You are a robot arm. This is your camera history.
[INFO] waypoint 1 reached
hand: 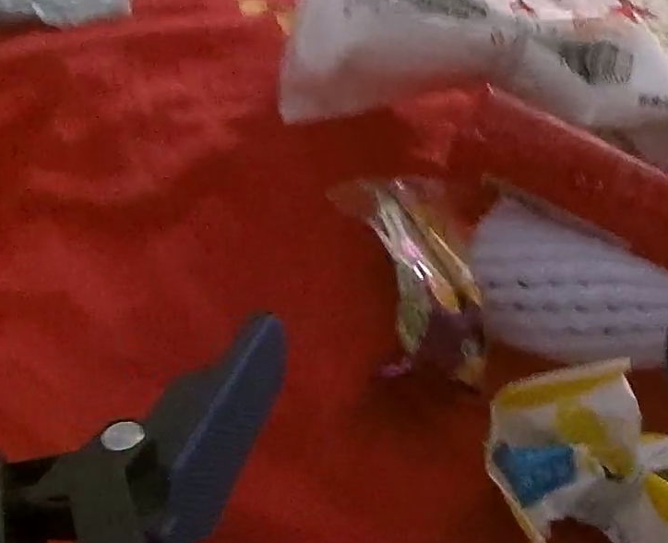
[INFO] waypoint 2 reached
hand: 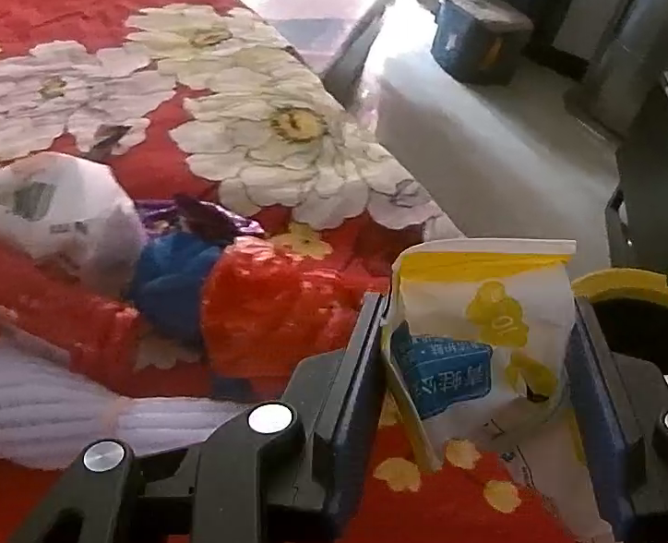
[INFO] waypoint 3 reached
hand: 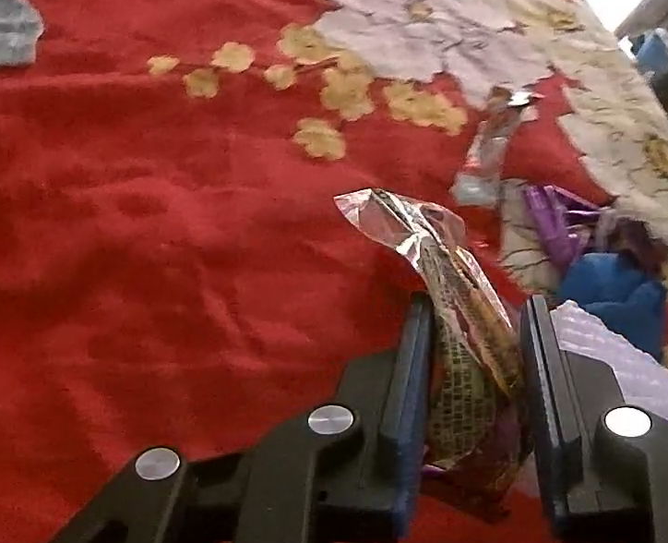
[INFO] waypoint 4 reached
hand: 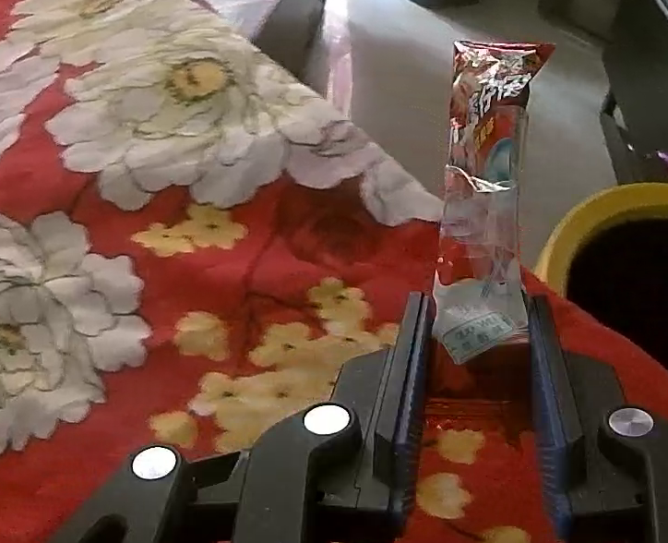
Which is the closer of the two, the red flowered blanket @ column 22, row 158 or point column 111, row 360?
Point column 111, row 360

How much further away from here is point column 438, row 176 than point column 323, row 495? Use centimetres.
Approx. 108.8 centimeters

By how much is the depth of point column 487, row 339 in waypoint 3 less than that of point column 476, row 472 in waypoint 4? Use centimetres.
6.3 centimeters

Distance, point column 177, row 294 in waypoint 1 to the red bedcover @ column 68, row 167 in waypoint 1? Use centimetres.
Approx. 6.0 centimeters

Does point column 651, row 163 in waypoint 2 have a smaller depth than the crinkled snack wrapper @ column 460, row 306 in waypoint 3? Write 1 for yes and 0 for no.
0

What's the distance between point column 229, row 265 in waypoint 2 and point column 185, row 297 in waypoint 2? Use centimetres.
Approx. 3.6 centimeters

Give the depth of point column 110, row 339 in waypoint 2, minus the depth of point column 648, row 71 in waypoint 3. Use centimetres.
-135.4 centimeters

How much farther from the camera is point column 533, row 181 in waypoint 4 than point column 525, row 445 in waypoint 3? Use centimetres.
105.5 centimeters

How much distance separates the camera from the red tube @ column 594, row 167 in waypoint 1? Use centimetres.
Approx. 16.6 centimeters

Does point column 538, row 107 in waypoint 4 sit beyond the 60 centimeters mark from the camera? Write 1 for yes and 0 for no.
1

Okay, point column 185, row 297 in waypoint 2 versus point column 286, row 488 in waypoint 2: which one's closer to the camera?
Point column 286, row 488 in waypoint 2

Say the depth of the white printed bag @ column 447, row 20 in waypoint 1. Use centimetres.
Approx. 17.6 centimeters

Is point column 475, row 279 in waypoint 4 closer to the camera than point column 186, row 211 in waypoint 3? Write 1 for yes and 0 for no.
1

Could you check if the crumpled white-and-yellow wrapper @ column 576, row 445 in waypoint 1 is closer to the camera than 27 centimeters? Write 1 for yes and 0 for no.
1

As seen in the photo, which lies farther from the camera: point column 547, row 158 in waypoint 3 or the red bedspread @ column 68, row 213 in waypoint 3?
Point column 547, row 158 in waypoint 3

